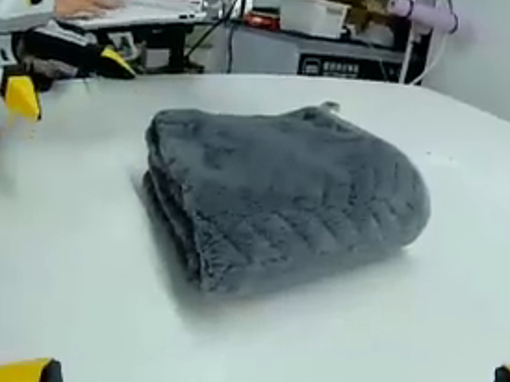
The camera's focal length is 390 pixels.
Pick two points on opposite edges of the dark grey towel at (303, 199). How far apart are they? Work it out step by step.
Physical size ≈ 19.5 cm
Edge pixels: (155, 201), (427, 198)
Size in pixels = √((427 - 155)² + (201 - 198)²) = 272 px
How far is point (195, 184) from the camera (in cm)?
21.5
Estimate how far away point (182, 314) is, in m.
0.212
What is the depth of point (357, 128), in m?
0.309
